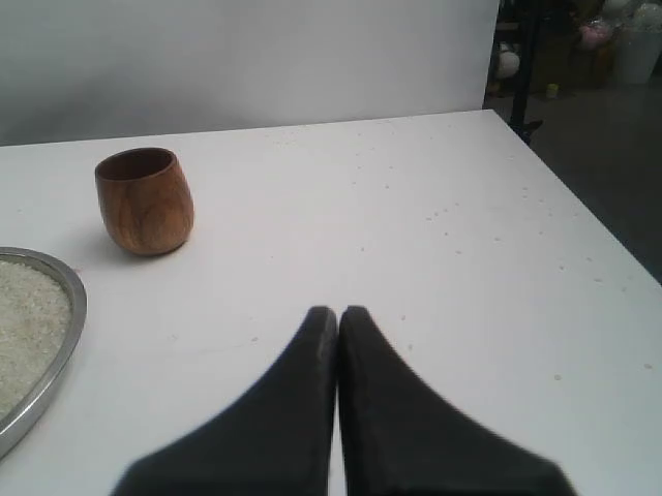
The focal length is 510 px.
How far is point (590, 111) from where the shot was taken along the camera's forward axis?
7.642 feet

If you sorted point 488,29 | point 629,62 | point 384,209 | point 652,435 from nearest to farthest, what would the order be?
point 652,435 < point 384,209 < point 488,29 < point 629,62

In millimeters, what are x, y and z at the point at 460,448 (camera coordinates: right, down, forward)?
(16, 26, 61)

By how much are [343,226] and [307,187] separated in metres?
0.088

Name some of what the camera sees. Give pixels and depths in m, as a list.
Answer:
- steel plate (65, 342): 0.325 m
- wooden cup (143, 202): 0.411 m

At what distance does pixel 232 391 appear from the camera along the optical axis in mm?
328

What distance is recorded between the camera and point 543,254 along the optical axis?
430 millimetres

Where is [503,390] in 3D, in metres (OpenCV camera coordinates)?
(0.108, 0.102, 0.320)

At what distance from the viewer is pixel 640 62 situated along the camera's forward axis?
7.808 feet

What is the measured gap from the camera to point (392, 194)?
52.4cm

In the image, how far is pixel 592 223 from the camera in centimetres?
46.5

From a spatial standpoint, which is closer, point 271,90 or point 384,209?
point 384,209

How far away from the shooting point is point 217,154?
2.055 feet

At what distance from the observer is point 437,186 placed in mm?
534

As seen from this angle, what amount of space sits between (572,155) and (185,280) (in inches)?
75.46

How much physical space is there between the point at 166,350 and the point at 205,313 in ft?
0.135

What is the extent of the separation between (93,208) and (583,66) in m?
2.458

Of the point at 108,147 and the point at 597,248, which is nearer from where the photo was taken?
the point at 597,248
